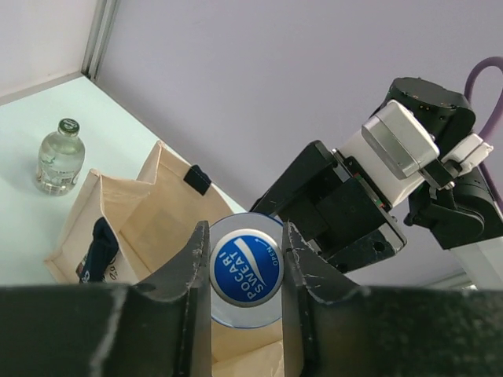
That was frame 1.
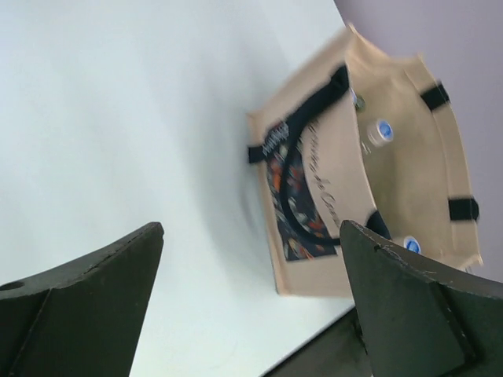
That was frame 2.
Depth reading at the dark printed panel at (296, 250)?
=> 0.478 meters
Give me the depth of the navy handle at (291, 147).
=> 0.421 meters
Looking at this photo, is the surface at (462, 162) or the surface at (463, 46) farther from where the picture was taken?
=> the surface at (463, 46)
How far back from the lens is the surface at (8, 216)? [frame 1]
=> 0.502 meters
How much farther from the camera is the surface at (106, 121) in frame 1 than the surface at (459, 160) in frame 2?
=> 0.298 meters
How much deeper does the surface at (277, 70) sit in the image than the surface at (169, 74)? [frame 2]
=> 0.113 meters
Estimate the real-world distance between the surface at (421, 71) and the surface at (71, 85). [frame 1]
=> 0.755 meters
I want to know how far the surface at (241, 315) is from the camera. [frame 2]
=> 0.490 meters
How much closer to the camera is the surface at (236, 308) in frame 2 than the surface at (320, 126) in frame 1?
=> 0.186 meters
